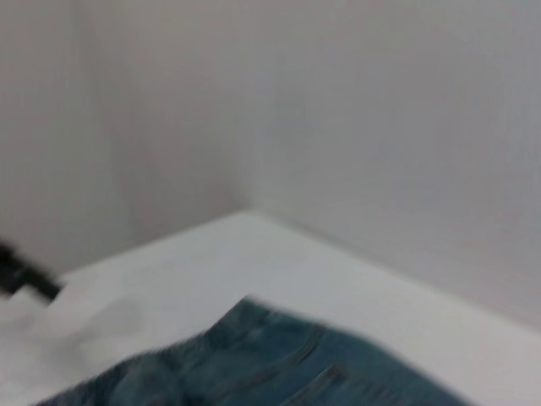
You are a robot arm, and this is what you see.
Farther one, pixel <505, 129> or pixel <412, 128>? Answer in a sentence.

I think pixel <412, 128>.

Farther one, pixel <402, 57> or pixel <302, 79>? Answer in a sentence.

I think pixel <302, 79>.

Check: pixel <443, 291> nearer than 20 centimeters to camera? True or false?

False

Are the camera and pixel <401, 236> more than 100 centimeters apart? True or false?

False

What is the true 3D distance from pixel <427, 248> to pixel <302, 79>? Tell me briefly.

approx 23.0 centimeters

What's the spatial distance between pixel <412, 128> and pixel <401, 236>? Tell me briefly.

Straight line: 11.8 centimeters.

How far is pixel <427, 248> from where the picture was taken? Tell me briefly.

51.1 centimeters from the camera.

